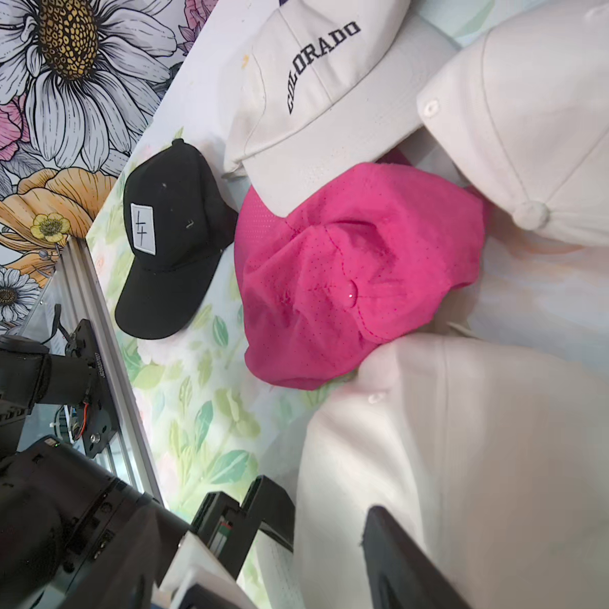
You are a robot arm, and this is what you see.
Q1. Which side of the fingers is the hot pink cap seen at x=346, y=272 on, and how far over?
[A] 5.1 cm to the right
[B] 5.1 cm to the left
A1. A

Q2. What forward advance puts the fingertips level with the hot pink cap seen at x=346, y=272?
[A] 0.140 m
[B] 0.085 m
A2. A

